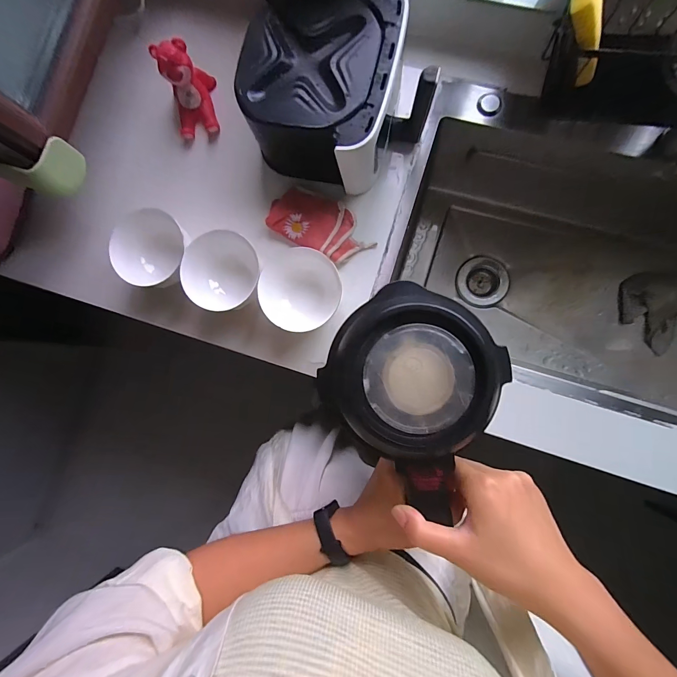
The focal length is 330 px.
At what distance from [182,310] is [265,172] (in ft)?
0.920

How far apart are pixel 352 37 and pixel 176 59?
10.95 inches

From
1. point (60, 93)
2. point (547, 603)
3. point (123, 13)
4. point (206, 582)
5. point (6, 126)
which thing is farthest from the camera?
point (123, 13)

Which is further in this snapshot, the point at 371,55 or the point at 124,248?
the point at 124,248

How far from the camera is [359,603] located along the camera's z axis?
9.19 inches

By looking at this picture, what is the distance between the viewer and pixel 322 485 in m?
0.445

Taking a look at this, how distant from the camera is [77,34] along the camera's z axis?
49.6 cm

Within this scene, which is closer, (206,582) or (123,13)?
(206,582)

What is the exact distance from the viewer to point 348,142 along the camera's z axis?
1.403ft

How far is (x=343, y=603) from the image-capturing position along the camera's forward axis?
0.228 meters

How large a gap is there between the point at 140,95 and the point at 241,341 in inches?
20.08

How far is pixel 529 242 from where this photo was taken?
73.3 cm

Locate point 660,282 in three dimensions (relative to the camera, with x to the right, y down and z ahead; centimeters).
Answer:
(65.1, -11.3, 67.2)

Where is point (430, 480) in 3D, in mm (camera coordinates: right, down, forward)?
(75, 116, 272)

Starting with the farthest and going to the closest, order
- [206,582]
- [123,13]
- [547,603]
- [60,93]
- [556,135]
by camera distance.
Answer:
[556,135] → [123,13] → [60,93] → [206,582] → [547,603]

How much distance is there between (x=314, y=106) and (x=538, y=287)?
0.589m

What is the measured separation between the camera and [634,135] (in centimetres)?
62.1

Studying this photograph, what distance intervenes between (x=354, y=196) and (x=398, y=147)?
0.360ft

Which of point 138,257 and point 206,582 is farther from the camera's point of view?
point 138,257

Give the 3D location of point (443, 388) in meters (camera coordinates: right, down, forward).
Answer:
(0.077, 0.036, 0.242)

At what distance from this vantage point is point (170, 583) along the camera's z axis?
0.290m

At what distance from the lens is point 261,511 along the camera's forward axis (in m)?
0.430

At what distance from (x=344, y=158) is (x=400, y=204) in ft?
0.461
